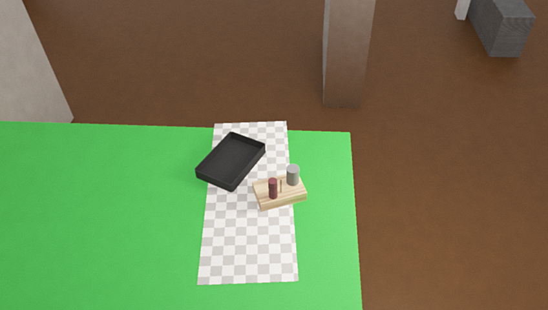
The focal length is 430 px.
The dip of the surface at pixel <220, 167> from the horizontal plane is 0 degrees.
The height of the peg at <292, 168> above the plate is 1.8 inches.
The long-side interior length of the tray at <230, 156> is 6.6 inches.
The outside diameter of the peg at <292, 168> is 1.2 inches.
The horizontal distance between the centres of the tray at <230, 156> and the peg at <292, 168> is 7.2 inches.
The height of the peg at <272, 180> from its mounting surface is 2.1 inches.
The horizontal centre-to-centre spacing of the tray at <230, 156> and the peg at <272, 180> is 7.0 inches.
